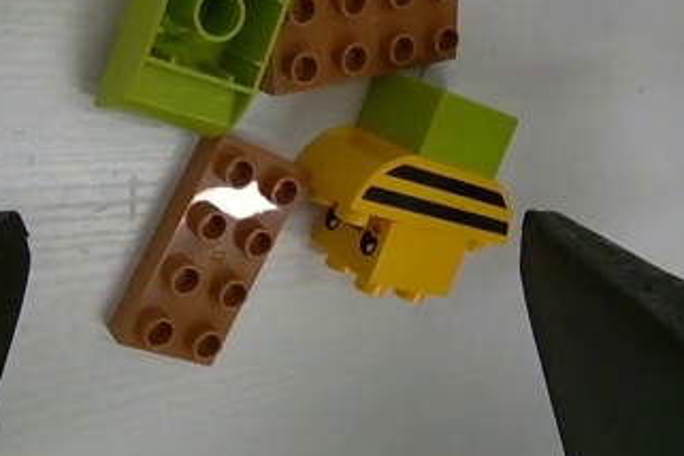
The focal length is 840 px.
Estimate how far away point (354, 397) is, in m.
0.29
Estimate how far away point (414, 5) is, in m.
0.24
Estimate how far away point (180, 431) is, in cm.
25.1
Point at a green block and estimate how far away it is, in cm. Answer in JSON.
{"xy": [205, 9], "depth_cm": 20.1}
